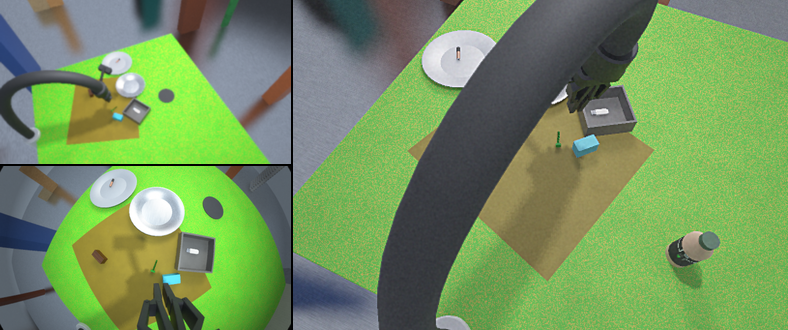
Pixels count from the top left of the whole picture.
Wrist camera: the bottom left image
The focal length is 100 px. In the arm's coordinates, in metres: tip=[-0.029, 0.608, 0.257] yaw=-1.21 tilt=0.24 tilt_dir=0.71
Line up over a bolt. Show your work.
Bolt: at (154, 267)
Going straight down, the gripper lands at: (156, 273)
Offset right in the image ≈ -0.009 m
Offset up in the image ≈ 0.022 m
Image right, in the arm's axes = (cos(yaw), sin(yaw)) = (cos(-1.21), sin(-1.21)) = (0.353, -0.936)
Image up, in the arm's axes = (-sin(yaw), cos(yaw)) = (0.936, 0.353)
Move = offset right × image right + offset up × image up = -0.009 × (0.353, -0.936) + 0.022 × (0.936, 0.353) = (0.017, 0.016) m
Target = tip + move = (-0.029, 0.608) + (0.017, 0.016) = (-0.012, 0.624) m
Length of the move = √(0.017² + 0.016²) = 0.023 m
Lined up already (within 0.02 m)? 0.023 ≥ 0.02, so no
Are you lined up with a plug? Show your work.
Plug: at (192, 251)
Going straight down, the gripper lands at: (156, 273)
Offset right in the image ≈ 0.119 m
Offset up in the image ≈ 0.073 m
Image right, in the arm's axes = (cos(yaw), sin(yaw)) = (cos(-1.21), sin(-1.21)) = (0.353, -0.936)
Image up, in the arm's axes = (-sin(yaw), cos(yaw)) = (0.936, 0.353)
Move = offset right × image right + offset up × image up = 0.119 × (0.353, -0.936) + 0.073 × (0.936, 0.353) = (0.110, -0.086) m
Target = tip + move = (-0.029, 0.608) + (0.110, -0.086) = (0.081, 0.522) m
Length of the move = √(0.110² + (-0.086)²) = 0.140 m
Lined up (within 0.02 m)? 0.140 ≥ 0.02, so no
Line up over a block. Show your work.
Block: at (171, 278)
Going straight down, the gripper lands at: (156, 273)
Offset right in the image ≈ 0.044 m
Offset up in the image ≈ -0.011 m
Image right, in the arm's axes = (cos(yaw), sin(yaw)) = (cos(-1.21), sin(-1.21)) = (0.353, -0.936)
Image up, in the arm's axes = (-sin(yaw), cos(yaw)) = (0.936, 0.353)
Move = offset right × image right + offset up × image up = 0.044 × (0.353, -0.936) + (-0.011) × (0.936, 0.353) = (0.005, -0.045) m
Target = tip + move = (-0.029, 0.608) + (0.005, -0.045) = (-0.024, 0.563) m
Length of the move = √(0.005² + (-0.045)²) = 0.045 m
Lined up already (within 0.02 m)? 0.045 ≥ 0.02, so no
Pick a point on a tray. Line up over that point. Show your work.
Tray: at (194, 259)
Going straight down, the gripper lands at: (156, 273)
Offset right in the image ≈ 0.130 m
Offset up in the image ≈ 0.045 m
Image right, in the arm's axes = (cos(yaw), sin(yaw)) = (cos(-1.21), sin(-1.21)) = (0.353, -0.936)
Image up, in the arm's axes = (-sin(yaw), cos(yaw)) = (0.936, 0.353)
Move = offset right × image right + offset up × image up = 0.130 × (0.353, -0.936) + 0.045 × (0.936, 0.353) = (0.088, -0.106) m
Target = tip + move = (-0.029, 0.608) + (0.088, -0.106) = (0.059, 0.502) m
Length of the move = √(0.088² + (-0.106)²) = 0.138 m
Lined up already (within 0.02 m)? 0.138 ≥ 0.02, so no
